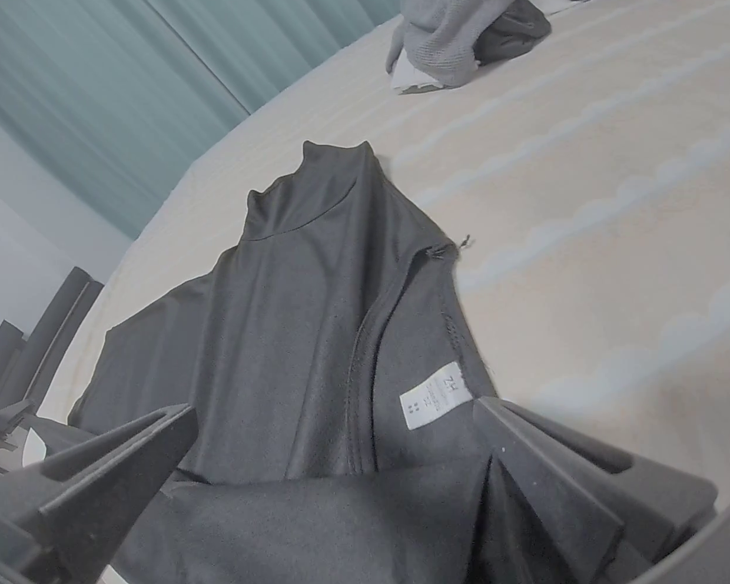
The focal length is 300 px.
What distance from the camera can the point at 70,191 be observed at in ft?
5.074

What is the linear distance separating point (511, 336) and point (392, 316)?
2.56 inches

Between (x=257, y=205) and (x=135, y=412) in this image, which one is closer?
(x=135, y=412)

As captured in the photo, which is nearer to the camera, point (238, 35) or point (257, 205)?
point (257, 205)

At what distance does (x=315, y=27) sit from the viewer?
43.14 inches

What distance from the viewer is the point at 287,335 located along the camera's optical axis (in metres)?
0.209

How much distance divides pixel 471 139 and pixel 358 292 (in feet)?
0.528

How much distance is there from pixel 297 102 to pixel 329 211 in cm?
66.5

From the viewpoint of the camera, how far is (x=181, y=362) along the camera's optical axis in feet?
0.885

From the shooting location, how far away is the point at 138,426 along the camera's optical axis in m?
0.068

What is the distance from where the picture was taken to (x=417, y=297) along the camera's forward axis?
17.3 centimetres

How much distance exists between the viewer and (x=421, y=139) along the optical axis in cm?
26.5

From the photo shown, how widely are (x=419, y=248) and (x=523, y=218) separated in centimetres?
6.3

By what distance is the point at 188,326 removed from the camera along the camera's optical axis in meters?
0.302

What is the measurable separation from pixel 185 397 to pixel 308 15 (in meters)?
1.585

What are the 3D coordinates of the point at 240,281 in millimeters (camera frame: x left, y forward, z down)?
(122, 284, -9)

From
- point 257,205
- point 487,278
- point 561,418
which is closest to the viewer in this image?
point 561,418

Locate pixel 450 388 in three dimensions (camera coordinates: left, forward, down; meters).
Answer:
(-0.039, 0.135, 0.043)

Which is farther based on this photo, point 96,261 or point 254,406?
point 96,261

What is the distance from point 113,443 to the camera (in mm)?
57

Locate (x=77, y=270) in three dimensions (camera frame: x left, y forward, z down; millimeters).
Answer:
(1977, 1555, -94)

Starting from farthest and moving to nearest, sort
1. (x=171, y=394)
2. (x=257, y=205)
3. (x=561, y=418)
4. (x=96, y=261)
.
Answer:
(x=96, y=261)
(x=257, y=205)
(x=171, y=394)
(x=561, y=418)

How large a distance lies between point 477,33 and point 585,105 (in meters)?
0.142
